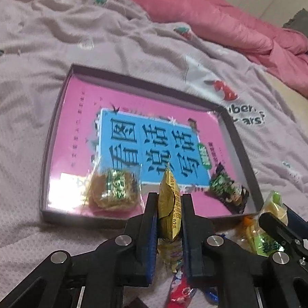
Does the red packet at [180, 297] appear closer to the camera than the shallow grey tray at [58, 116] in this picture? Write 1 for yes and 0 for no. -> 1
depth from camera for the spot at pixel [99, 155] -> 10.0 inches
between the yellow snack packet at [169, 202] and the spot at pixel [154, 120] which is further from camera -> The spot at pixel [154, 120]
